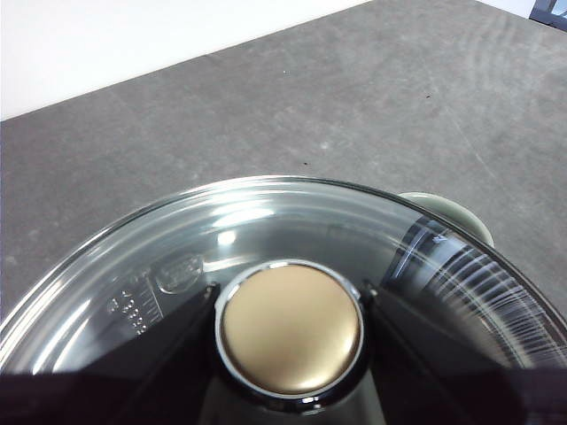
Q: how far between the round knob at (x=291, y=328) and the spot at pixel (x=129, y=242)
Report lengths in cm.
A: 12.4 centimetres.
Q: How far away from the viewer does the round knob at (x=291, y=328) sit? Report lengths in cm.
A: 10.6 centimetres.
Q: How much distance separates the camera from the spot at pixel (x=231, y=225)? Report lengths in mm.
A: 208 millimetres.
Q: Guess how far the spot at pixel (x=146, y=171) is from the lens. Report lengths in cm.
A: 43.7 centimetres.
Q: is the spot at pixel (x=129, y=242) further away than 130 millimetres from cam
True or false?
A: True.
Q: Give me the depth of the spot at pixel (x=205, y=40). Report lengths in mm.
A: 607 millimetres.
